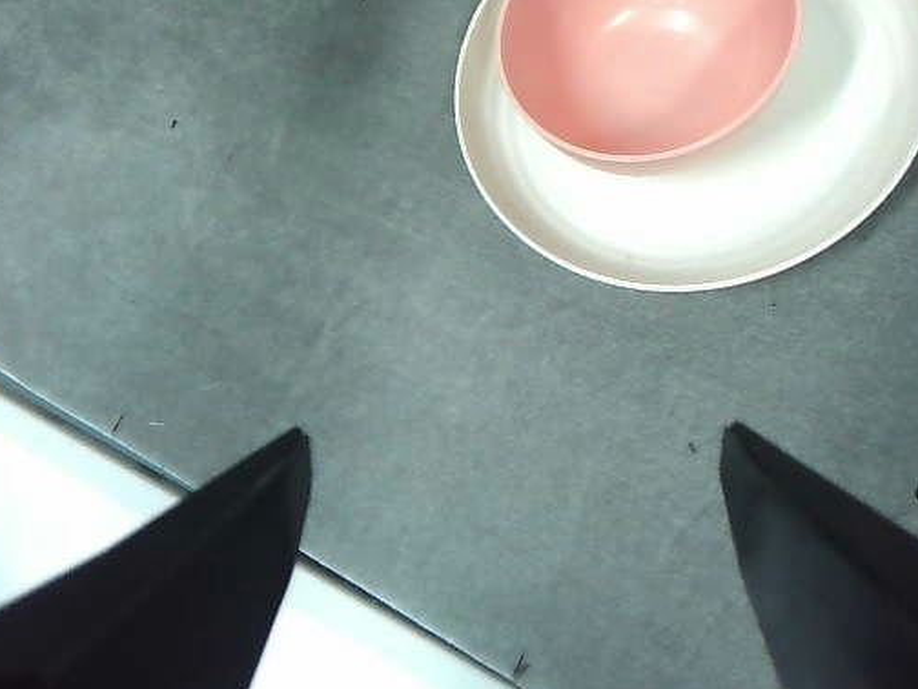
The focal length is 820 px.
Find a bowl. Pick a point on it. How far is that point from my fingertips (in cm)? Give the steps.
Where the fingertips would meet: at (520, 453), depth ~ 12.3 cm
Bowl: at (651, 20), depth ~ 39.8 cm
Ahead = object depth - fingertip depth = 39.8 - 12.3 = 27.5 cm
Right of the fingertips ~ 6.6 cm
Down from the fingertips ~ -14.4 cm
Distance = sqrt(ahead**2 + right**2 + down**2) = sqrt(27.5**2 + 6.6**2 + (-14.4)**2) = 31.7 cm
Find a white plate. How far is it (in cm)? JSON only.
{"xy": [727, 214], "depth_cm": 35.7}
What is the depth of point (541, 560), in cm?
33.3
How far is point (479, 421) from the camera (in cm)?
35.8
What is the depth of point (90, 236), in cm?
44.6
